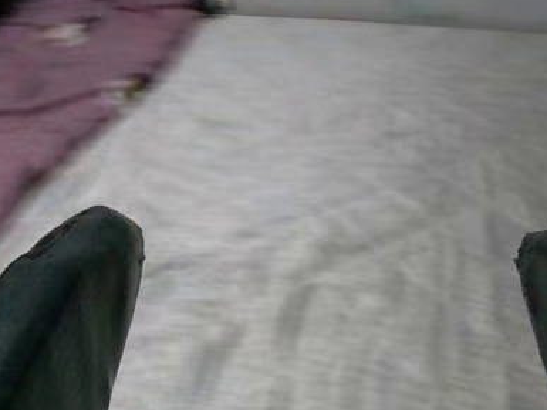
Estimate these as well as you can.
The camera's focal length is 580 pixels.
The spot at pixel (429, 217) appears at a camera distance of 73 centimetres.
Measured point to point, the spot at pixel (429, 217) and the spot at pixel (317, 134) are 26 centimetres apart.
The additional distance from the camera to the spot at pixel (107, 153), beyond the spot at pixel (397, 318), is 30 centimetres.
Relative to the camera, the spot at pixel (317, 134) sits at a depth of 92 centimetres.
